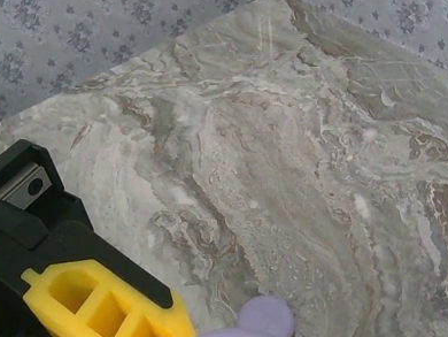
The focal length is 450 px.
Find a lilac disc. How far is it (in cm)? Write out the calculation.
Pixel: (264, 314)
Edge pixels: (243, 307), (293, 324)
Size in pixels = sqrt((293 - 243)^2 + (324 - 307)^2) = 53 px
Physical size ≈ 4.5 cm
Depth = focal length * physical size / size in pixels = 450 * 4.5 / 53 = 38.2 cm
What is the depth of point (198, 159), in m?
0.545
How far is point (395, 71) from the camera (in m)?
0.610
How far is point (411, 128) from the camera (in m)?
0.537
